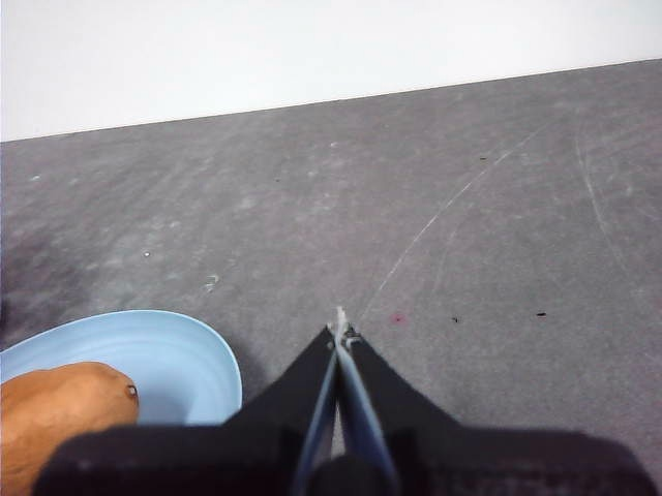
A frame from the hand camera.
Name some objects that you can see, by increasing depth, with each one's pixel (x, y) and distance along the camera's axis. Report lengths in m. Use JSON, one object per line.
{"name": "orange sweet potato", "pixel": [42, 409], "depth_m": 0.212}
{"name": "light blue plate", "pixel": [183, 372], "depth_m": 0.292}

